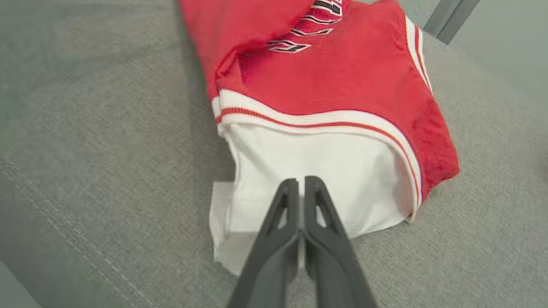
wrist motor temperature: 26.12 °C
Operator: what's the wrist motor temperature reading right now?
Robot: the wrist motor is reading 26.12 °c.
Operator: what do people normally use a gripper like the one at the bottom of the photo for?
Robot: it's normally used for grabbing, holding and moving things.
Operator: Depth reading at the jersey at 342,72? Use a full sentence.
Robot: The jersey at 342,72 appears at a camera distance of 7.4 inches.
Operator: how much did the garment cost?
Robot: i can't tell what it cost from a photo.
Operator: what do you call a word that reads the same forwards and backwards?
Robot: a word like that is called a palindrome.
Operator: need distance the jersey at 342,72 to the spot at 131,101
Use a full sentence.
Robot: Between the jersey at 342,72 and the spot at 131,101, the distance is 5.5 inches.
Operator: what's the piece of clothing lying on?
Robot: it's lying on a grey fabric surface that has a line of stitching.
